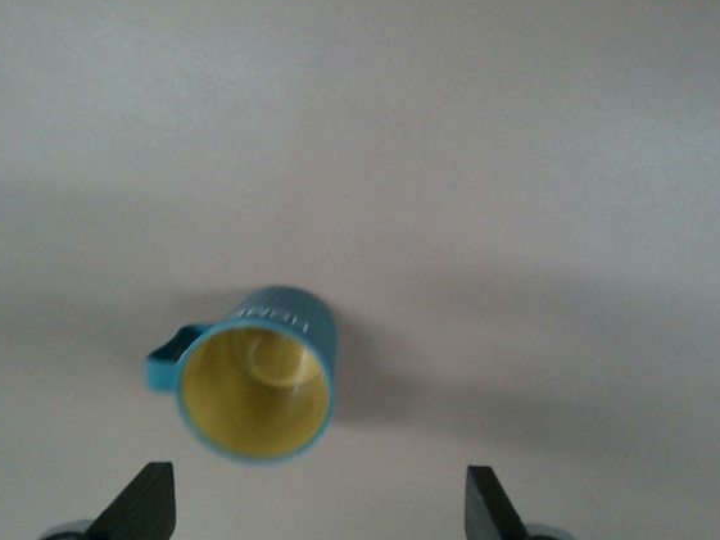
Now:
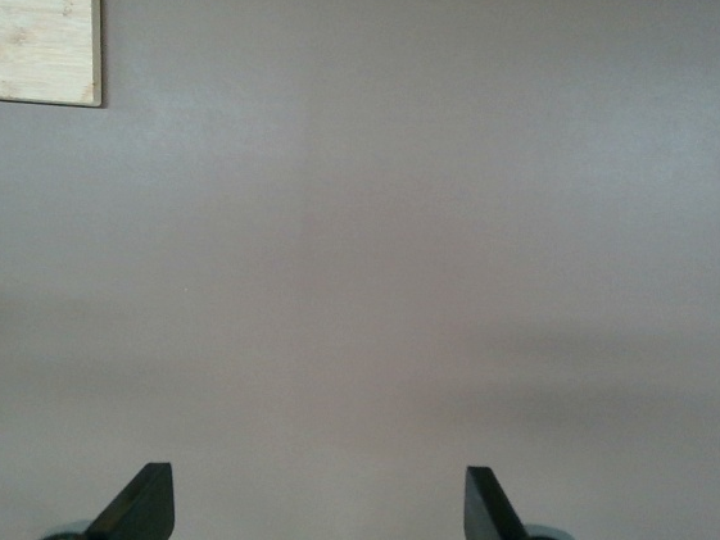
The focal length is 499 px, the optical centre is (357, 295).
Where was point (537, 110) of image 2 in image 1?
[685, 188]
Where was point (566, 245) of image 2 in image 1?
[687, 407]
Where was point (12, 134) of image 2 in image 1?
out of view
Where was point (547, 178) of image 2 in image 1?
[679, 301]
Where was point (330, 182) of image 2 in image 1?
[319, 260]
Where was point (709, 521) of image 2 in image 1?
out of view
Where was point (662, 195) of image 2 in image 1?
out of view
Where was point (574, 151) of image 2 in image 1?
out of view
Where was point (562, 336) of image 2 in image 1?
[652, 537]
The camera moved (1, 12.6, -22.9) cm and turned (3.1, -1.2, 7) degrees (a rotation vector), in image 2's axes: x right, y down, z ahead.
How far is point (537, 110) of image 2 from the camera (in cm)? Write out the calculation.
Same point in image 1: (685, 188)
Lens distortion: small
Without the rotation = (685, 188) rotated by (-3.1, 1.2, -7) degrees = (682, 175)
Shift in x = 682 - 537 = 145 px
Pixels from centre = 682 - 357 = 325 px
Depth = (focal length * move right - pixels from centre * move ahead) / shift = (499 * 1 - 325 * (-22.9)) / 145 = (499 - (-7442.5)) / 145 = 7941.5 / 145 = 54.8 cm
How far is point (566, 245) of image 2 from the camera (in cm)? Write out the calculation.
Same point in image 1: (687, 407)
Lens distortion: small
Without the rotation = (687, 407) rotated by (-3.1, 1.2, -7) degrees = (719, 394)
Shift in x = 719 - 566 = 153 px
Pixels from centre = 719 - 357 = 362 px
Depth = (focal length * move right - pixels from centre * move ahead) / shift = (499 * 1 - 362 * (-22.9)) / 153 = (499 - (-8289.8)) / 153 = 8788.8 / 153 = 57.4 cm
